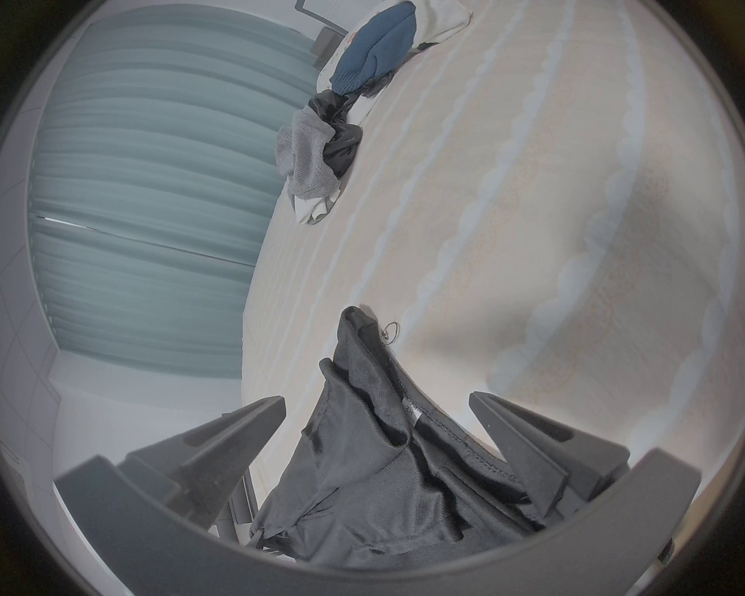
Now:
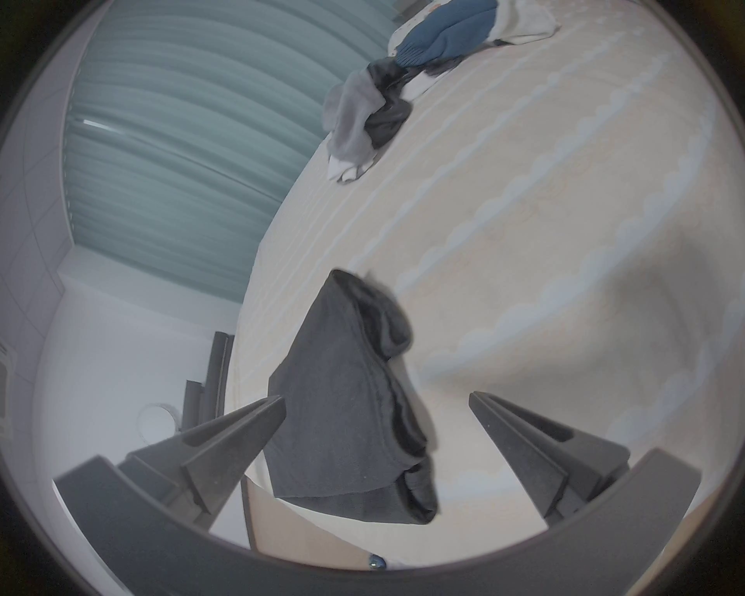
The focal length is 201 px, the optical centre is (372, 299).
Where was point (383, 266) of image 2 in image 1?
[394, 283]
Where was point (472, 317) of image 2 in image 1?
[529, 293]
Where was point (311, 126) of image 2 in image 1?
[264, 186]
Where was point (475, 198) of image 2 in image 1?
[469, 178]
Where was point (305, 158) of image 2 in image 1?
[265, 217]
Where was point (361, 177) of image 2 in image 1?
[333, 209]
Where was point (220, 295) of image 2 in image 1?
[217, 375]
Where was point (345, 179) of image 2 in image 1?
[316, 217]
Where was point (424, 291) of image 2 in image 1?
[457, 289]
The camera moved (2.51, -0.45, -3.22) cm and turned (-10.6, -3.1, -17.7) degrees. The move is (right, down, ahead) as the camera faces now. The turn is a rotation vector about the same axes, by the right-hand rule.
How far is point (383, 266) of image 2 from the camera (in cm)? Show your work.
In image 1: (394, 283)
Lens distortion: small
Corrected for the turn = (394, 283) rotated by (10.6, 3.1, 17.7) degrees = (416, 254)
Shift in x = 416 - 383 = 33 px
Pixels from centre = 416 - 372 = 44 px
Depth = (focal length · move right - pixels from centre · move ahead) / shift = (201 · 2.51 - 44 · (-3.22)) / 33 = (504.51 - (-141.68)) / 33 = 646.19 / 33 = 19.6 cm
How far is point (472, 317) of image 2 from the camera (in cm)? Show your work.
In image 1: (529, 293)
Lens distortion: too large to triangulate
Depth by eye ≈ 11.9 cm
